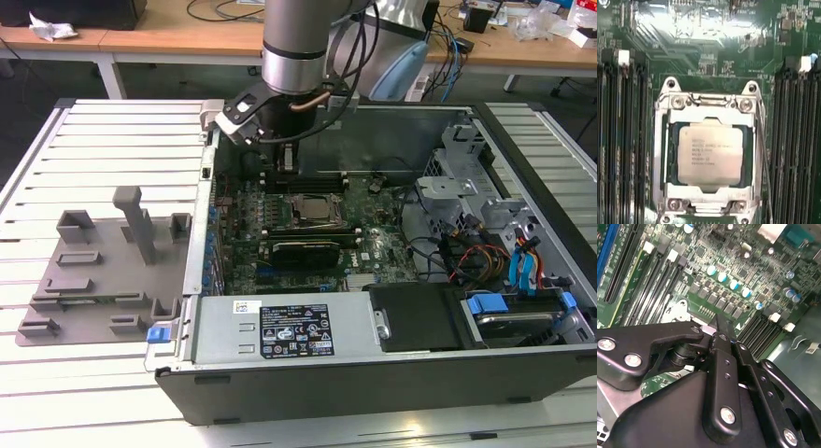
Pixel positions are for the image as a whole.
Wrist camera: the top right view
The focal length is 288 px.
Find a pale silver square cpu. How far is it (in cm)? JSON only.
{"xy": [709, 155], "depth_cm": 19.6}
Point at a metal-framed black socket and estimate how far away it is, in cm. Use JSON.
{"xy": [663, 159], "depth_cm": 19.9}
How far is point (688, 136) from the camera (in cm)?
19.4
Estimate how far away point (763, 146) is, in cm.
20.1
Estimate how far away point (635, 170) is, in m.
0.201
